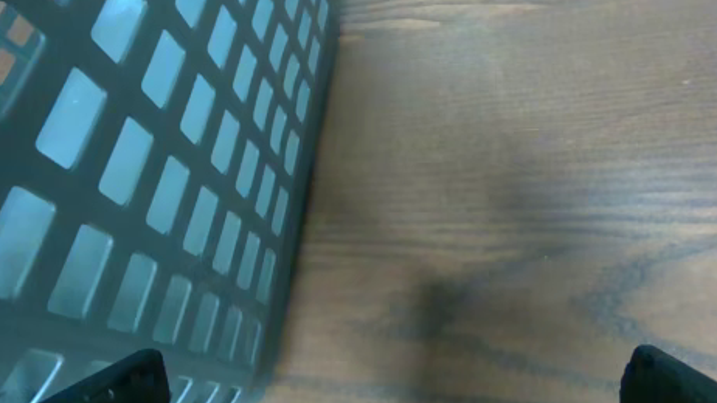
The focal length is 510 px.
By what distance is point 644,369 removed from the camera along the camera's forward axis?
93 millimetres

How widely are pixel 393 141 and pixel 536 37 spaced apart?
122mm

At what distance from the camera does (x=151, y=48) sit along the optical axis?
16.8 centimetres

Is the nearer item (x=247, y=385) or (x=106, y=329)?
(x=106, y=329)

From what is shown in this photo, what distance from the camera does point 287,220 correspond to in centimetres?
28.5

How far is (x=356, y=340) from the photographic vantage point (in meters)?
0.283

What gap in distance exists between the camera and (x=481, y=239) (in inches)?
11.22

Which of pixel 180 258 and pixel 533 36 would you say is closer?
pixel 180 258

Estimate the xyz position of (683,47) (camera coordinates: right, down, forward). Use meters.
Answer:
(0.204, -0.097, 0.298)

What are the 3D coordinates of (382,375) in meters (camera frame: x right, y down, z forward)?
(0.013, 0.093, 0.270)

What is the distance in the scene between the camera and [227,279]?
0.727 ft

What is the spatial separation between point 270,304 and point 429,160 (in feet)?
0.426

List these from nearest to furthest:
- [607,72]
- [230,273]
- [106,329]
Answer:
1. [106,329]
2. [230,273]
3. [607,72]

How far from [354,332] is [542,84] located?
194mm

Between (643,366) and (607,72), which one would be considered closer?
(643,366)

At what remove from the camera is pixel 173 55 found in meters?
0.179

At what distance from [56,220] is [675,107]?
30.9 cm

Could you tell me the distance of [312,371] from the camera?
28.3 centimetres

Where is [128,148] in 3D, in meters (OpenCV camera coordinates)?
(-0.070, -0.016, 0.159)

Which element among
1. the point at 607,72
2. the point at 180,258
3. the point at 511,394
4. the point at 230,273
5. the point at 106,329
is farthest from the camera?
the point at 607,72

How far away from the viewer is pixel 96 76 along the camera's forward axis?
0.481ft

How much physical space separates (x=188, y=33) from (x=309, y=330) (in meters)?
0.176

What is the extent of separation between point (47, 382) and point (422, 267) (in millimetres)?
193
